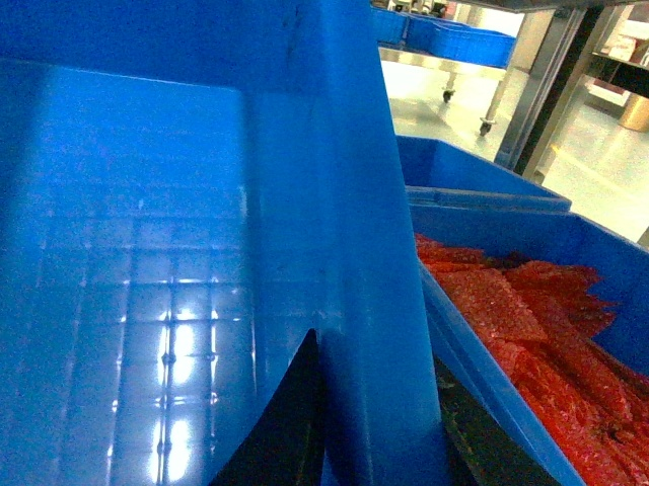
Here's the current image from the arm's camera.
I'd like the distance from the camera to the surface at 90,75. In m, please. 0.262
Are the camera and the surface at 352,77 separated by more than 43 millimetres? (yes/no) yes
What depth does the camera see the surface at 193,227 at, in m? 0.245
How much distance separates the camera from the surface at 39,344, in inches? 7.8
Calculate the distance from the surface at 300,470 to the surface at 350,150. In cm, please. 6.3
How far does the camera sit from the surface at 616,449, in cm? 31.7
